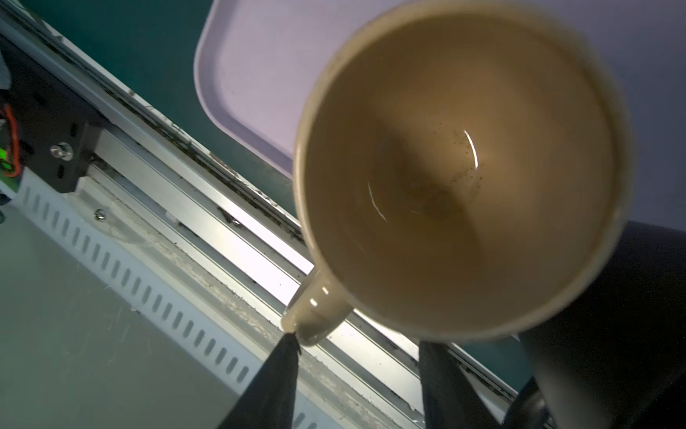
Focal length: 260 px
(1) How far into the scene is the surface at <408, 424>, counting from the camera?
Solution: Estimated at 19.6cm.
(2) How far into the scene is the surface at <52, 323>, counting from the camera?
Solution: Estimated at 25.8cm.
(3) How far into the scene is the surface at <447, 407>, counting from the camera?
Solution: Estimated at 7.0cm.
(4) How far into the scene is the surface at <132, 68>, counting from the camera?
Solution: Estimated at 18.6cm.
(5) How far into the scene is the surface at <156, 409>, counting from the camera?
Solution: Estimated at 25.0cm.
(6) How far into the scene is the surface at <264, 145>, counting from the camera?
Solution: Estimated at 17.2cm.
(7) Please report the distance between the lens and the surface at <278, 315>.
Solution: The depth is 20.4cm.
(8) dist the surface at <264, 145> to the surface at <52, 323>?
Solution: 26.7cm
